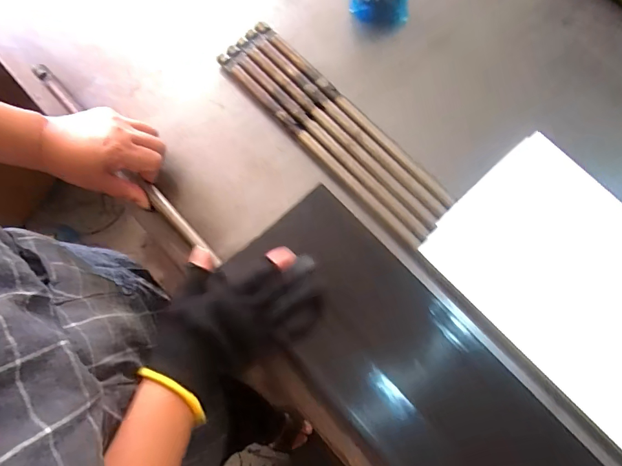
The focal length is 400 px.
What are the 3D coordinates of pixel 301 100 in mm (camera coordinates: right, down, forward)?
(-12, -165, 497)

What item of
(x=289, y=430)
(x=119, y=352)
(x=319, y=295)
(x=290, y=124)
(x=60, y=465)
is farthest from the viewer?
(x=289, y=430)

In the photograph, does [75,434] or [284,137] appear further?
[284,137]

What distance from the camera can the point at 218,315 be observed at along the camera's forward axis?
0.389 m

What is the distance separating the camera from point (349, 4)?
0.539 meters

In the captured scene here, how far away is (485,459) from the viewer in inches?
23.23

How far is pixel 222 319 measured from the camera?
1.291 ft

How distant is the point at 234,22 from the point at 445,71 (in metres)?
0.415

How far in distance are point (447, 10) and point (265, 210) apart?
0.371m

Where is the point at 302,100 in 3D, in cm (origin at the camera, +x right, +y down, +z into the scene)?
(-1.1, -16.5, 49.7)

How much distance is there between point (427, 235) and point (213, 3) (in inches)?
22.70

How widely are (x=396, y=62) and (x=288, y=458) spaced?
1055 mm

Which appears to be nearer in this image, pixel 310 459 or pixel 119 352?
pixel 119 352

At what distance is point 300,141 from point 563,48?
0.357 meters

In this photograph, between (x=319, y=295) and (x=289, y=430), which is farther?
(x=289, y=430)

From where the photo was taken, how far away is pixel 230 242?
0.475 m

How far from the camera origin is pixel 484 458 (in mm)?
591

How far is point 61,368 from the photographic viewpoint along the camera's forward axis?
22.5 centimetres

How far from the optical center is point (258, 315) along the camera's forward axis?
400mm

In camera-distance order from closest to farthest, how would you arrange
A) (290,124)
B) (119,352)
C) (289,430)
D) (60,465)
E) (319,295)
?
(60,465) → (119,352) → (319,295) → (290,124) → (289,430)

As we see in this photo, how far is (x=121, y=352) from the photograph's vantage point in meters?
0.376

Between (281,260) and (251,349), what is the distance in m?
0.100

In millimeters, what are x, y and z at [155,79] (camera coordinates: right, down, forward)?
(-342, -339, 883)
